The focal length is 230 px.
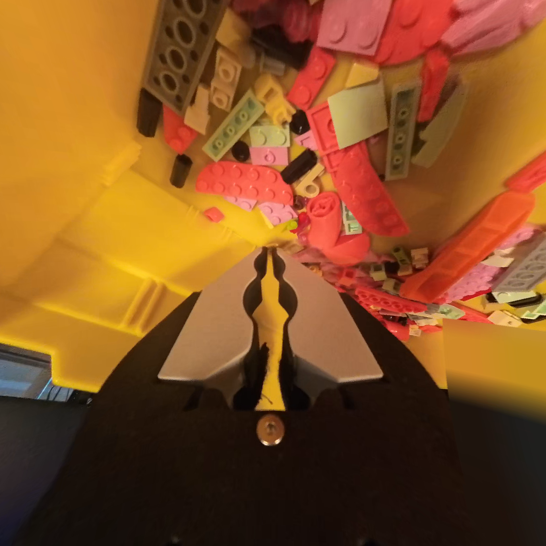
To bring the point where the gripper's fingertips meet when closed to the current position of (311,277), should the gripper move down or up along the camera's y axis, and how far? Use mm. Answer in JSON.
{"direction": "down", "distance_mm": 17}

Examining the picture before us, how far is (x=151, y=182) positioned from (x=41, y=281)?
2.65 inches

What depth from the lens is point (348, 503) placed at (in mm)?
41

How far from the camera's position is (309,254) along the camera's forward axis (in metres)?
0.146

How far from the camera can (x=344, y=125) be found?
0.254 ft

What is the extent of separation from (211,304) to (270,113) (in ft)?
0.241

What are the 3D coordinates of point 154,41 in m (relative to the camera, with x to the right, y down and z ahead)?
(-0.037, -0.072, 0.072)

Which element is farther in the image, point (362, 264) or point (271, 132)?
point (362, 264)

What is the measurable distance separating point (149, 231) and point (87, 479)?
0.100 m

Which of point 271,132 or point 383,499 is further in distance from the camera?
point 271,132

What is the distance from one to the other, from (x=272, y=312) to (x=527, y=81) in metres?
0.138

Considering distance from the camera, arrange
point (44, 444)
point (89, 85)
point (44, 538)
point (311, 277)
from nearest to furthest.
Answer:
point (44, 538), point (89, 85), point (311, 277), point (44, 444)

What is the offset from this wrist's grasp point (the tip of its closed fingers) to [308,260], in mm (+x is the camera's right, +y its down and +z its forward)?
(24, 7, 2)

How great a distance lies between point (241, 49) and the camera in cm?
6.9

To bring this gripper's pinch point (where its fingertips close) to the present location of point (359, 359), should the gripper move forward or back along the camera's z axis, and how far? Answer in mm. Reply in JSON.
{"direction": "back", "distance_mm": 83}

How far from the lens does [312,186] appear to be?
0.340 feet

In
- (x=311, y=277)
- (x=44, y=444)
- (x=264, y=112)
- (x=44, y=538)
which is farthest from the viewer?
(x=44, y=444)

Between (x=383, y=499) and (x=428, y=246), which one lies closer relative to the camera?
(x=383, y=499)

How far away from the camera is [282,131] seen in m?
0.088

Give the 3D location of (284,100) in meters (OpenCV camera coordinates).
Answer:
(0.004, -0.058, 0.078)

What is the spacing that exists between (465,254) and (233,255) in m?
0.124

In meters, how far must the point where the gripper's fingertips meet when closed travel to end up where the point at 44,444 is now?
1.196

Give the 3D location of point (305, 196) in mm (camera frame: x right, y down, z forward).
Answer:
(16, -37, 112)

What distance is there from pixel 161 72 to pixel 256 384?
0.144 meters

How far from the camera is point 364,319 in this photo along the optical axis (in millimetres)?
84

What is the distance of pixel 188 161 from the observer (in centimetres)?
10.6

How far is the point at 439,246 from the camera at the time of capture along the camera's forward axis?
123 millimetres
